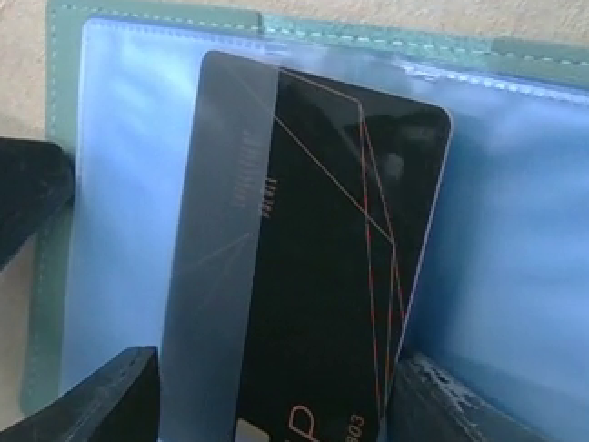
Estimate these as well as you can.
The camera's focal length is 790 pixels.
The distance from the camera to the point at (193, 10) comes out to 6.5 inches.
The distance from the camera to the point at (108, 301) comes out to 7.2 inches.
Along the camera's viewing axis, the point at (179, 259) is 6.5 inches out.
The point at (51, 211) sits 6.9 inches from the camera.
